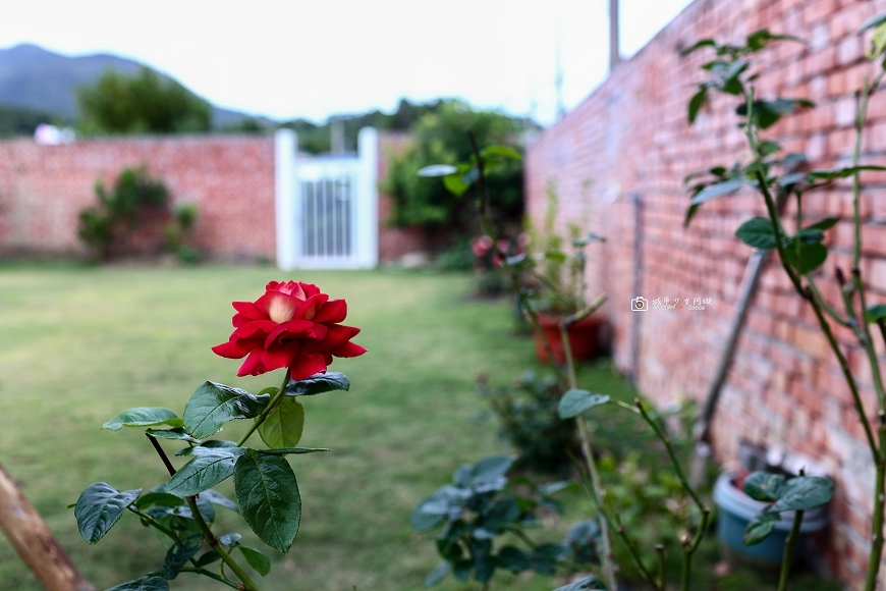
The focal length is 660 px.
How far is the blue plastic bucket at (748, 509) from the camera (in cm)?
167.7
